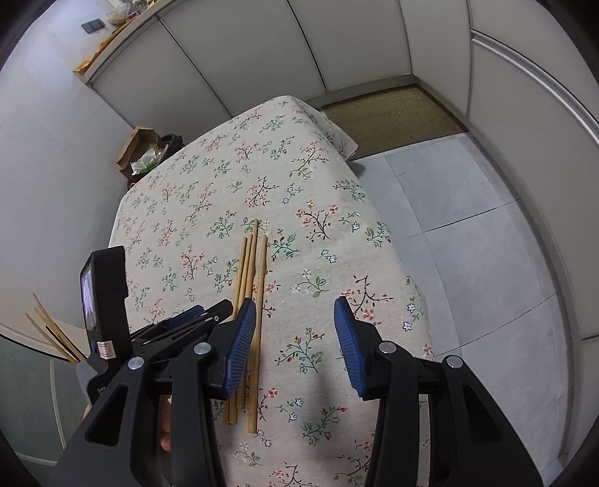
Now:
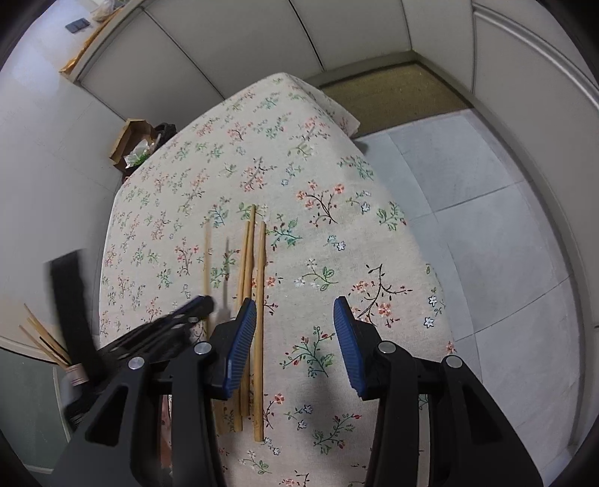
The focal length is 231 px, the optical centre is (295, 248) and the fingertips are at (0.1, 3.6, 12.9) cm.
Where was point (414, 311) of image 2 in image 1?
[394, 316]
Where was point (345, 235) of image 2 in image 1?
[337, 250]
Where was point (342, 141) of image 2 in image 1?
[338, 165]
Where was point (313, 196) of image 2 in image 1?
[310, 214]
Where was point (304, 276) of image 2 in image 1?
[299, 284]
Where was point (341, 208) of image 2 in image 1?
[334, 226]
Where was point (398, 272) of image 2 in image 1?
[381, 283]
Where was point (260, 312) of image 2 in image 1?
[259, 315]
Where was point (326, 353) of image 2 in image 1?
[316, 351]
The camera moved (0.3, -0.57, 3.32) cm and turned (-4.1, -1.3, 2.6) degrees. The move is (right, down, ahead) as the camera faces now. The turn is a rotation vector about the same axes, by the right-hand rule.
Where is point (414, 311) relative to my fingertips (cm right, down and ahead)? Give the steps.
Match in image 1: (394, 316)
Lens distortion: large, but it mostly cancels out here
Without the rotation = (394, 316) rotated by (4.1, 1.3, -2.6) degrees = (401, 294)
Shift in y = 294 − 311 = -17 px
Pixels from centre = 294 − 248 = 46 px
Depth = (focal length × move down − pixels from centre × move ahead) / shift = (231 × (-0.57) − 46 × 3.32) / (-17) = (-131.67 − 152.72) / (-17) = -284.39 / (-17) = 16.7 cm
Right of the camera ≈ 9.7 cm
Down from the camera ≈ 5.2 cm
Offset = (right, down, depth) − fingertips = (9.7, 5.2, 16.7) − (0.1, 3.6, 12.9) = (9.6, 1.6, 3.8) cm
If I closed now, would that point be between the fingertips? no
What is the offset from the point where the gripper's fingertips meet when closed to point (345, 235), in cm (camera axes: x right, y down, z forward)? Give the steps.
Match in image 1: (337, 250)
Lens distortion: small
Without the rotation = (337, 250) rotated by (4.1, 1.3, -2.6) degrees = (342, 231)
Shift in y = 231 − 235 = -4 px, too small to triangulate
Estimated depth ≈ 21.8 cm
Right of the camera = (x − centre x) × depth / focal length = (345 − 295) × 21.8 / 231 = 4.7 cm
Down from the camera = (y − centre y) × depth / focal length = (235 − 248) × 21.8 / 231 = -1.2 cm
Offset = (right, down, depth) − fingertips = (4.7, -1.2, 21.8) − (0.1, 3.6, 12.9) = (4.6, -4.8, 8.9) cm
If I closed now, would that point be between the fingertips? no
